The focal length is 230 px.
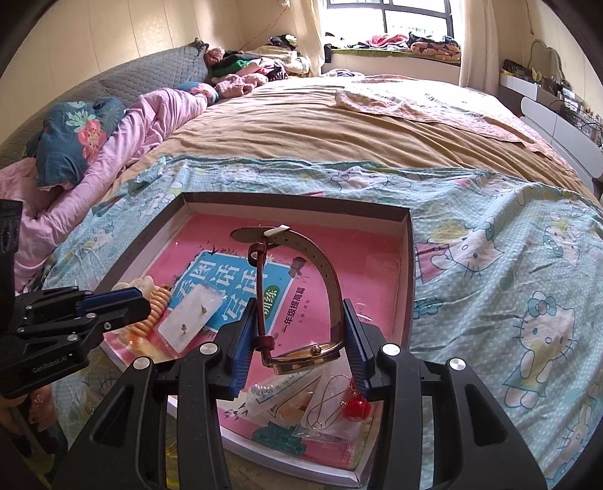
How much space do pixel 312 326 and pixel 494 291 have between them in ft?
0.540

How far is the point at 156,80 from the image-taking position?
1106mm

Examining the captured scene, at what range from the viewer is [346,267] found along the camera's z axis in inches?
8.38

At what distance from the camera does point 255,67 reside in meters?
1.415

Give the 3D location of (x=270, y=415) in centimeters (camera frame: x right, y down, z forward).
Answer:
(-1.8, 10.4, 11.5)

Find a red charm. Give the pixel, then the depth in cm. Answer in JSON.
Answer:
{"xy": [356, 407], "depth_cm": 11.0}

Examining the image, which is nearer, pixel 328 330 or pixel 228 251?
pixel 328 330

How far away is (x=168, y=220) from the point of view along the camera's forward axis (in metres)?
0.287

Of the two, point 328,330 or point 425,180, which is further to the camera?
point 425,180

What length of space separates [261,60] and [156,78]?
87.0 centimetres

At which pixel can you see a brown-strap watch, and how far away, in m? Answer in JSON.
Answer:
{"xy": [324, 271], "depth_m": 0.115}

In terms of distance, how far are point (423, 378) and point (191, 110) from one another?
1.242 m

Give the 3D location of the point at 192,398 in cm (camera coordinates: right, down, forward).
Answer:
(-3.2, 4.4, 5.2)

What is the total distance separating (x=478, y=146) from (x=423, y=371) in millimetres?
516

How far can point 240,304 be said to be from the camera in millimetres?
199

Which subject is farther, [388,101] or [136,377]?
[388,101]

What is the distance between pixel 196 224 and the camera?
298 mm

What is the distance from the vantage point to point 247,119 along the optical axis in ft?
2.182

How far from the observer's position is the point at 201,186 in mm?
386
